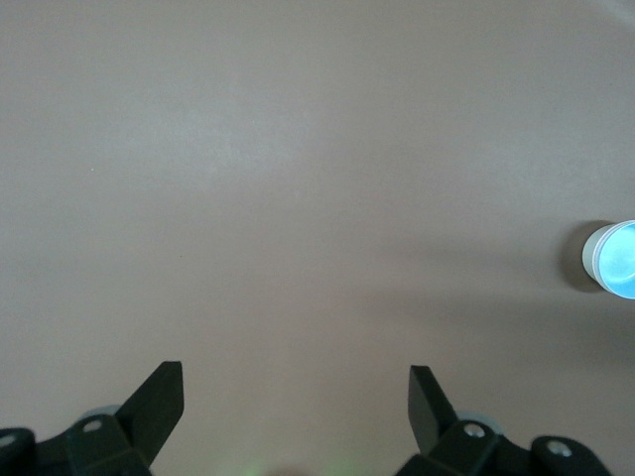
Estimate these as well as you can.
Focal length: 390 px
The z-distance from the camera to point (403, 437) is 69.1 centimeters.
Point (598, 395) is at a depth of 66.4 centimeters.
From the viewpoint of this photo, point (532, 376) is 66.5 centimeters away.
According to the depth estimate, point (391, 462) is 70.0 centimeters from the camera.
